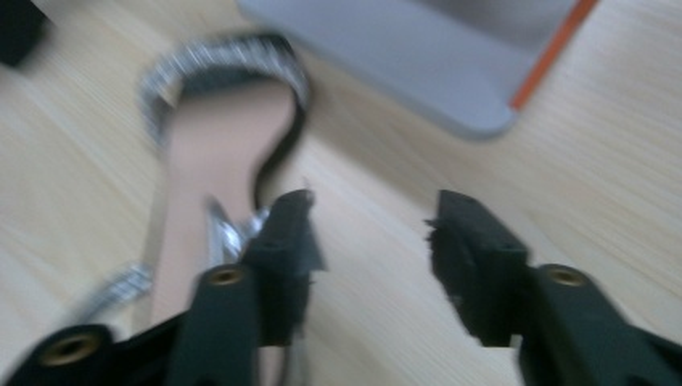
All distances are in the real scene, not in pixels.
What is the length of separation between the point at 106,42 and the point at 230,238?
0.218 m

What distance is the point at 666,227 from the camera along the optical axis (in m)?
0.193

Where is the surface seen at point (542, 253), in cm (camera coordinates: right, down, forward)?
(11.1, 3.3, 19.0)

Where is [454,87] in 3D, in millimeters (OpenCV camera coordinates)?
(77, -71, 235)

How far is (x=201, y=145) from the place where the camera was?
233 millimetres

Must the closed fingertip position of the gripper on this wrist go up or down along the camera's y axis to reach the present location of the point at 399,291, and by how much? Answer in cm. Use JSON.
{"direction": "down", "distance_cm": 4.6}

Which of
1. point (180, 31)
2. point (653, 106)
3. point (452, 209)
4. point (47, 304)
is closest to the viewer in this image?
point (452, 209)

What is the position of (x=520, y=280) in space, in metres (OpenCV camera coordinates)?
(0.037, 0.018, 0.071)

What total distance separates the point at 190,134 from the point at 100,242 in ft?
0.282

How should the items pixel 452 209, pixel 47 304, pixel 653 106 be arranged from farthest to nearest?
pixel 653 106 → pixel 47 304 → pixel 452 209

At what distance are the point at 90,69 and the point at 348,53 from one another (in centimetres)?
20.4

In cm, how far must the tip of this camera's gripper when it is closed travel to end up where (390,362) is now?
9.6

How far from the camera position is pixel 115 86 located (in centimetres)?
26.4

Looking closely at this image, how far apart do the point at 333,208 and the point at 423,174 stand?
0.059 metres

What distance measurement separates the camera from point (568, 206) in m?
0.201

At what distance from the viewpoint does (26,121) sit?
0.252m

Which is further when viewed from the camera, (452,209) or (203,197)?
(203,197)

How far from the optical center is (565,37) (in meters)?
0.192

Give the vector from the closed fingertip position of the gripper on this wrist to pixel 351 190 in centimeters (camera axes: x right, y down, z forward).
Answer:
(-0.2, -0.8, 10.0)

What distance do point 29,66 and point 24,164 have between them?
0.099m

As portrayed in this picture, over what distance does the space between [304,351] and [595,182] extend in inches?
7.59

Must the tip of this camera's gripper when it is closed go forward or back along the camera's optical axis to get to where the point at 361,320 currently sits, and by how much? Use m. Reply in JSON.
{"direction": "forward", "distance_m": 0.066}

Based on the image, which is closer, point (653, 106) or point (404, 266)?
point (404, 266)

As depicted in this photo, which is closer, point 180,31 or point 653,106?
point 653,106

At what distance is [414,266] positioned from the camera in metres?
0.190

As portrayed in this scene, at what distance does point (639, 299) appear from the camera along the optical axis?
17.7 centimetres

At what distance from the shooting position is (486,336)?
74mm
